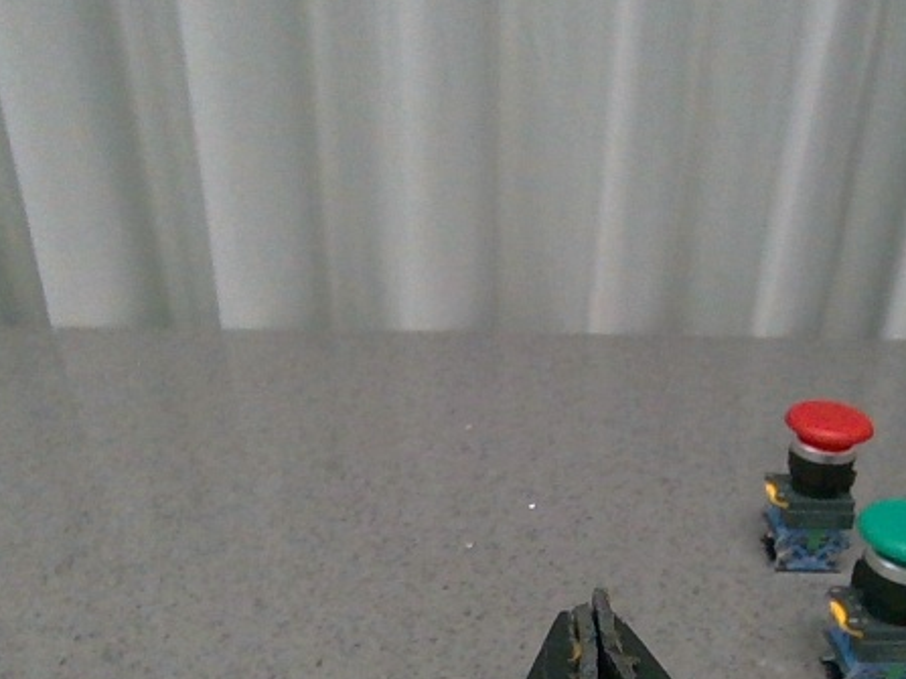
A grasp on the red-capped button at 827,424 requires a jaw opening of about 4 cm.
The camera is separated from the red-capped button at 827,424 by 36 cm.
